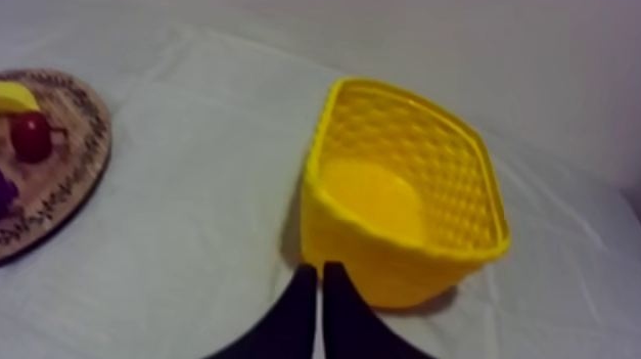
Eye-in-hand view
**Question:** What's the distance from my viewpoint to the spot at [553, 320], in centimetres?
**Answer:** Around 37.6 centimetres.

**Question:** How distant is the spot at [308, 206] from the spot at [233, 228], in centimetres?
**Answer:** 11.1 centimetres

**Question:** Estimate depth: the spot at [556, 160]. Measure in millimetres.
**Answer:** 636 millimetres or so.

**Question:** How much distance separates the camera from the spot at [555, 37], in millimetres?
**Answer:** That's 518 millimetres.

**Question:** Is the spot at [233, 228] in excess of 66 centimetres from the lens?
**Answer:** nope

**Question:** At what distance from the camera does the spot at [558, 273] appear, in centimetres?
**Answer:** Its depth is about 43.1 centimetres.

